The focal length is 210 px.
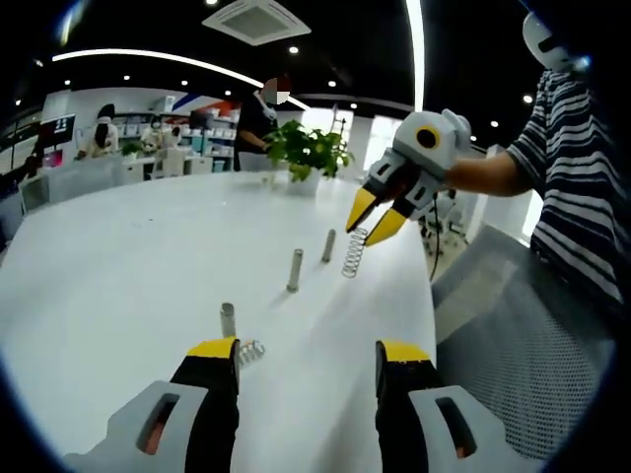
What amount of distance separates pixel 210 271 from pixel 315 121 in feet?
18.064

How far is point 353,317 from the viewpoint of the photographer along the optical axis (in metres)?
0.245

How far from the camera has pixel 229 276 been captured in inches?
10.86

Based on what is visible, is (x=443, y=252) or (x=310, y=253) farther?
(x=443, y=252)

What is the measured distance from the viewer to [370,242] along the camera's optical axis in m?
0.191

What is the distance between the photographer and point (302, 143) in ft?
2.610

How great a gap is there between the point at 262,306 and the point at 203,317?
0.071 metres

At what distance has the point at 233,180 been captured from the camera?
38.84 inches

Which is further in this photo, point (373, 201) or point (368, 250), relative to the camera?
point (368, 250)

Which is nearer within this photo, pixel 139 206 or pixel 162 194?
pixel 139 206

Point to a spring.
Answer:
[353, 254]

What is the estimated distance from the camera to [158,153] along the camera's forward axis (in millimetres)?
1940

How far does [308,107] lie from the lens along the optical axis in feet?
15.207

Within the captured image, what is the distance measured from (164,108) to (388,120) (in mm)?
5259

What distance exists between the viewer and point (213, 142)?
4171 millimetres

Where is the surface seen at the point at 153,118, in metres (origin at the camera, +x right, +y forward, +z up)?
(-3.585, 3.057, 2.861)

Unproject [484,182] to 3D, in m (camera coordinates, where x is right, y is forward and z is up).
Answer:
(0.295, 0.253, 0.105)

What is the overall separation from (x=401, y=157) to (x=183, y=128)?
514.5cm
